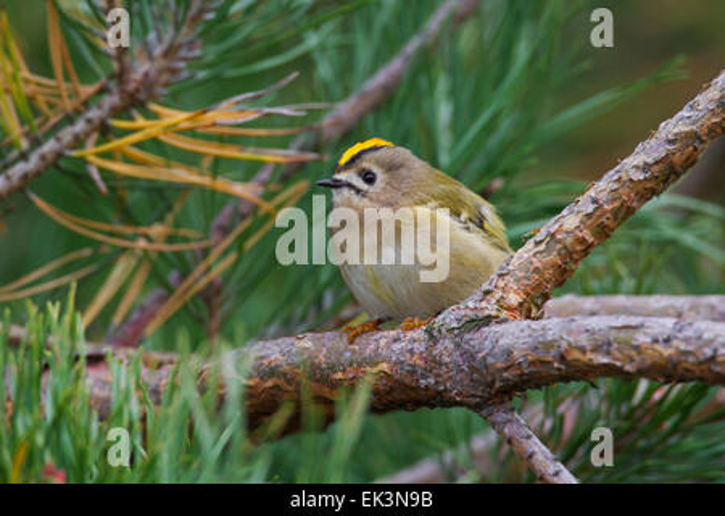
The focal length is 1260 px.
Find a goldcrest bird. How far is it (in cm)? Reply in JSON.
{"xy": [422, 197], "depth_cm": 38.1}
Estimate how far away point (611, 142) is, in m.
0.480
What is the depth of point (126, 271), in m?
0.338
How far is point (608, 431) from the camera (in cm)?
29.8
